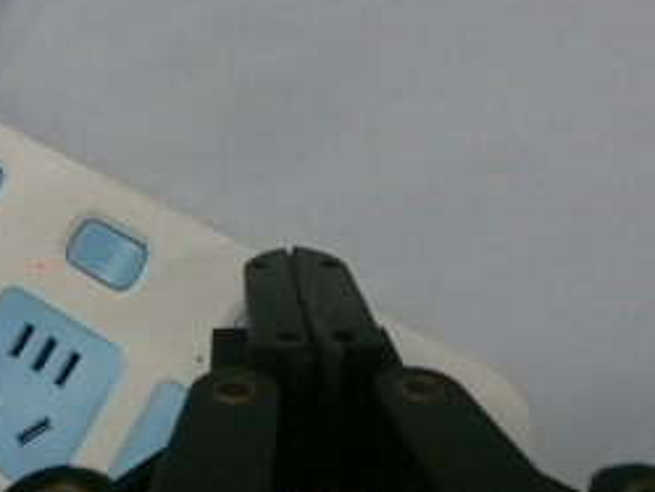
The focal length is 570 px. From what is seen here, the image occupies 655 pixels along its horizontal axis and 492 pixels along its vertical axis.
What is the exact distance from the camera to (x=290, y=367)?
3.02 inches

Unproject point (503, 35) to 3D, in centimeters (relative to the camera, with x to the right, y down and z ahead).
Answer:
(4.7, -5.7, 16.4)

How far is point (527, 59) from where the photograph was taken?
162 mm

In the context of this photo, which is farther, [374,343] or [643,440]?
[643,440]

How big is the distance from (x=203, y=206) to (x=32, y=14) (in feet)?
0.29

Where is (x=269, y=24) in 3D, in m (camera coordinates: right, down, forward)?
(-0.017, -0.065, 0.168)

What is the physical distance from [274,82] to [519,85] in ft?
0.21

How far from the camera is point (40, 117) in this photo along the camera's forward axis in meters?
0.16

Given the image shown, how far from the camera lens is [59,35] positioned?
17.0 centimetres

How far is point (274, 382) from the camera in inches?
2.84

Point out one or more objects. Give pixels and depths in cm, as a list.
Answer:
- blue switch (106, 253): 11.9 cm
- white power strip (82, 348): 11.3 cm

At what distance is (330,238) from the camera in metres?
0.15

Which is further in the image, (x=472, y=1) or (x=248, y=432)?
(x=472, y=1)

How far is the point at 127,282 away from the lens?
11.7 cm

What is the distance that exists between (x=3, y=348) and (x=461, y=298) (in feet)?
0.35

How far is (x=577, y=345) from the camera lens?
0.14 metres

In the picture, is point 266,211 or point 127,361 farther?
point 266,211

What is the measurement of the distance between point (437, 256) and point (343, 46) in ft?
0.22
